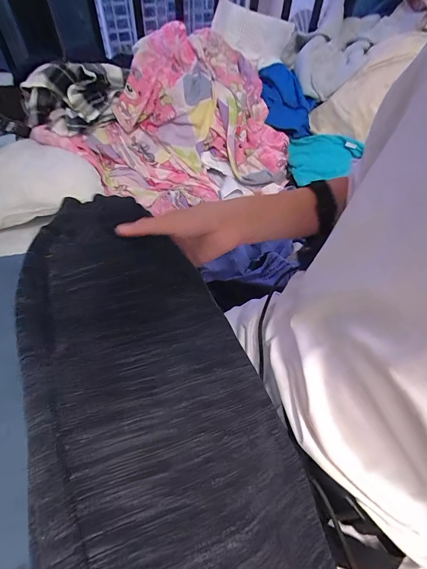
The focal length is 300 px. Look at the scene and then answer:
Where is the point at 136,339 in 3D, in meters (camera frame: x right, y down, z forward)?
(-0.074, 0.052, 0.288)

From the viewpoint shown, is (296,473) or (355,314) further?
(296,473)

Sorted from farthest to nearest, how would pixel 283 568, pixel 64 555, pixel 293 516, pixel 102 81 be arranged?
pixel 102 81
pixel 293 516
pixel 283 568
pixel 64 555

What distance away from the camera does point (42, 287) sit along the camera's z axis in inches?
11.42

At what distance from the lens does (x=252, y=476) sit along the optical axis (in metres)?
0.25

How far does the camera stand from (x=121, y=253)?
31.7 centimetres

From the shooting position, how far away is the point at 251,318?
1.377 feet

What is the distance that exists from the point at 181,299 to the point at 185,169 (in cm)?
48.8

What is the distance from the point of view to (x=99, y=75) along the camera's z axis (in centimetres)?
62.0

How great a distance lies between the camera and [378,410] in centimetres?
24.5

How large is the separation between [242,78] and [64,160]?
48.2 cm

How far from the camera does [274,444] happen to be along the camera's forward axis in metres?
0.29

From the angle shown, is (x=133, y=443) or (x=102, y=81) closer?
(x=133, y=443)

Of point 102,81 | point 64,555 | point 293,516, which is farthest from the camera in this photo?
point 102,81

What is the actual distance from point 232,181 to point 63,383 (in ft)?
1.96

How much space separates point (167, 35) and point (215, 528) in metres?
0.93

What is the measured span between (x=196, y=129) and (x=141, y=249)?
51.1 cm

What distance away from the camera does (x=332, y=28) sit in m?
0.83

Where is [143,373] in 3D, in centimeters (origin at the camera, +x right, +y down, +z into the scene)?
(-6.3, 8.0, 27.2)

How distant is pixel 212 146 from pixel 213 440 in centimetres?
66.1

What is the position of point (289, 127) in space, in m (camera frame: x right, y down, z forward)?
(0.183, -0.380, 0.729)

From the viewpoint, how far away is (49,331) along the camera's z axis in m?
0.26

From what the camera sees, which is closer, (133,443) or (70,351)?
(133,443)
